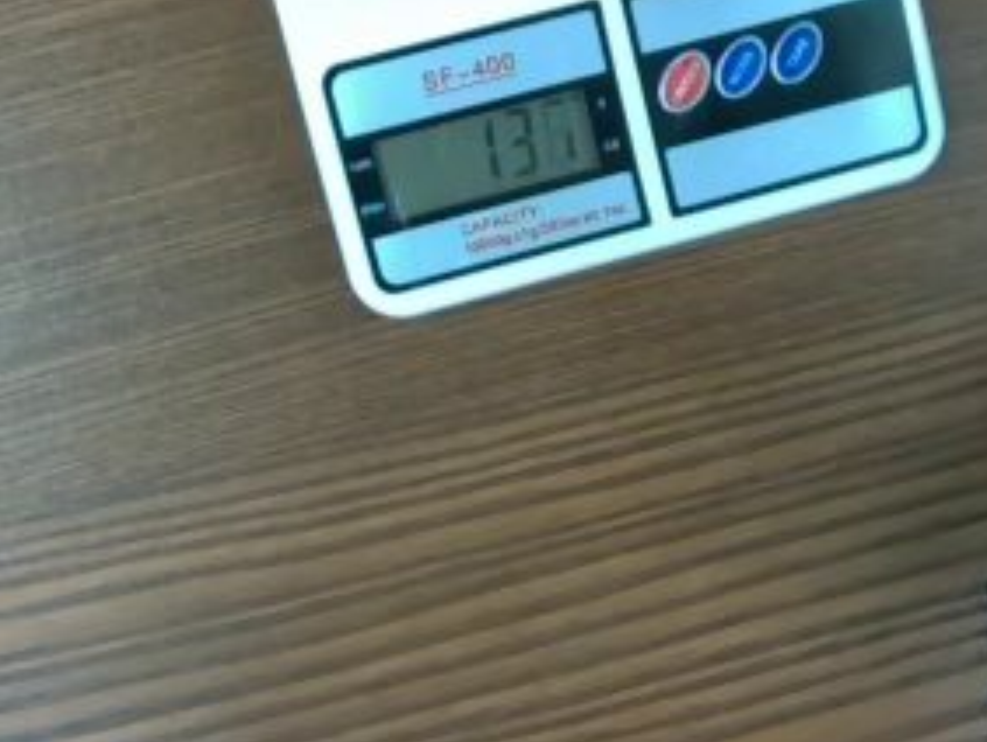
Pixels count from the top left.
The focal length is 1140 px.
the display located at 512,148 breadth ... 2.0 centimetres
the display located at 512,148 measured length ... 5.0 centimetres
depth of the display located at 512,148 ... 27.1 centimetres
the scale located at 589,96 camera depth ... 27.2 centimetres
